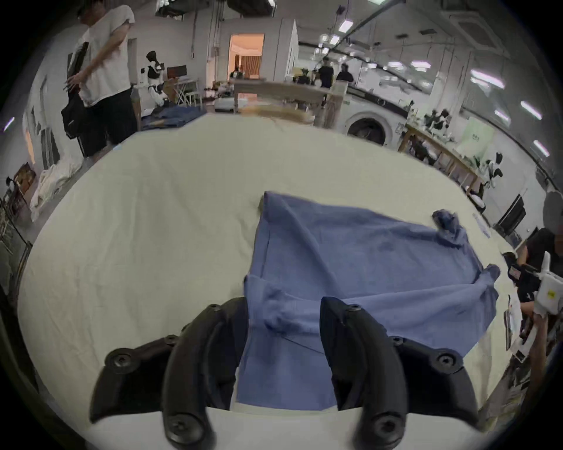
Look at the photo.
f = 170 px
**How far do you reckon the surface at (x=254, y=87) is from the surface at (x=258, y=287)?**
1.411m

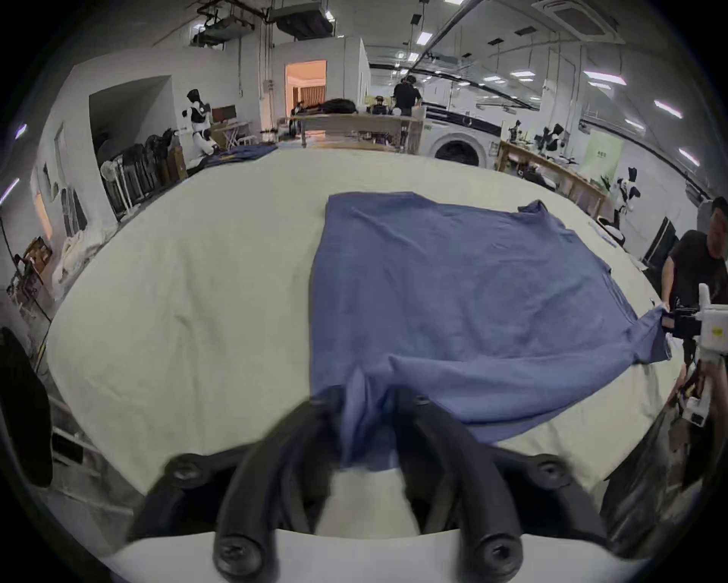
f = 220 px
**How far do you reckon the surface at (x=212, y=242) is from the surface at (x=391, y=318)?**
0.285m

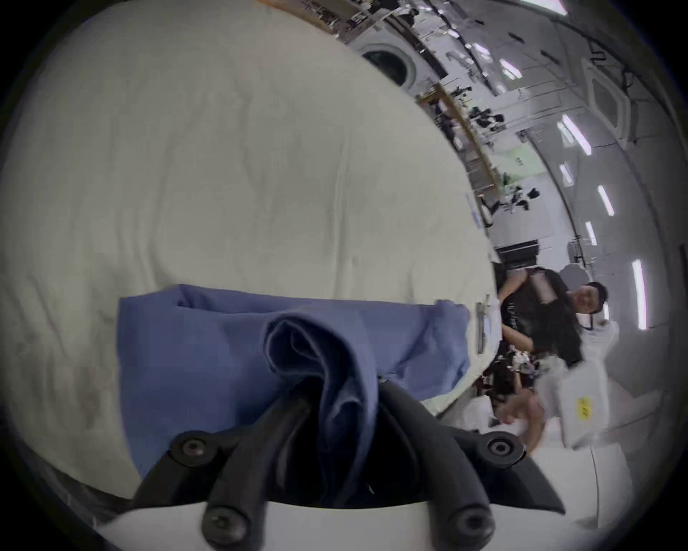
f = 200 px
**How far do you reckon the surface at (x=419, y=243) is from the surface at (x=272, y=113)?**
0.293m

